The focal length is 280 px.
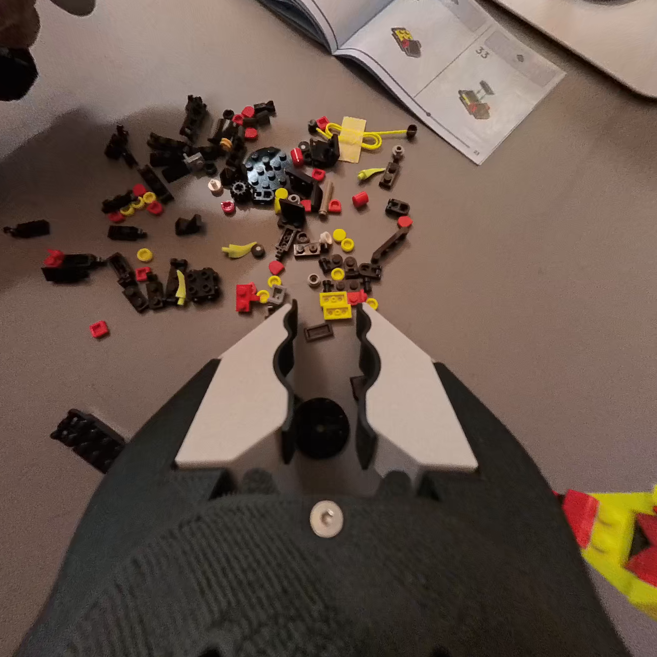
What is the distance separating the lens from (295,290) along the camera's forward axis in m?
0.168

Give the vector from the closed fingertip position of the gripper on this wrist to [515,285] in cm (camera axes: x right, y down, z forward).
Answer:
(11.5, -1.2, 1.7)

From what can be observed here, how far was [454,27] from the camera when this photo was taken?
0.653 feet

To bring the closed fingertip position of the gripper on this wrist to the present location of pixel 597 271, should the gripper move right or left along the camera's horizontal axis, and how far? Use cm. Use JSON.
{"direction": "right", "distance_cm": 16.7}

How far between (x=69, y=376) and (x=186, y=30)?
9.96 inches

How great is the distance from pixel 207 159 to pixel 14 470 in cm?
21.0

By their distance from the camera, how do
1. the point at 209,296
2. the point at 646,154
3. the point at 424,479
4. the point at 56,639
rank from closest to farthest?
the point at 56,639
the point at 424,479
the point at 209,296
the point at 646,154

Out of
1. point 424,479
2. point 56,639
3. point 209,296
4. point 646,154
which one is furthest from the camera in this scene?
point 646,154

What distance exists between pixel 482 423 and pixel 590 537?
6.2 centimetres

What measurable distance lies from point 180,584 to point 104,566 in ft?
0.054

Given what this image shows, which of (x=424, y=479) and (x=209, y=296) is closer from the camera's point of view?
(x=424, y=479)

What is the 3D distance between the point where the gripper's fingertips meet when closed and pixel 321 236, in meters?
0.044

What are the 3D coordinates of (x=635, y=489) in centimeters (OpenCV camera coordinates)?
(16.5, 8.7, 14.8)

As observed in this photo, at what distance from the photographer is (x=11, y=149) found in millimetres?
183

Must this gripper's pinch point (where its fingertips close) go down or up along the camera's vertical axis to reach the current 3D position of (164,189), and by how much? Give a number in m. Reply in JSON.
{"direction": "up", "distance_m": 0.073}

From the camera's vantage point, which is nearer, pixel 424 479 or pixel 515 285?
pixel 424 479

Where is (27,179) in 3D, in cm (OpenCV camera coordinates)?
(-19.5, -9.6, 17.9)

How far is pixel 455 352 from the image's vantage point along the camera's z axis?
0.531 feet

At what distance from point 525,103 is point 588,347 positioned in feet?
0.563

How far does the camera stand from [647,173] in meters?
0.183

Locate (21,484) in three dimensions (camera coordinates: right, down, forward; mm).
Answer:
(-163, 83, 146)

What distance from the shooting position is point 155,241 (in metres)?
0.172

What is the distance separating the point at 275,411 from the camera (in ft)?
0.245

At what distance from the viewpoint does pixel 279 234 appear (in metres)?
0.174

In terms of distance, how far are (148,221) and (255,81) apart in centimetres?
12.5

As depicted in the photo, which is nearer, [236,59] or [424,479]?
[424,479]

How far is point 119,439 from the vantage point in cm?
14.8
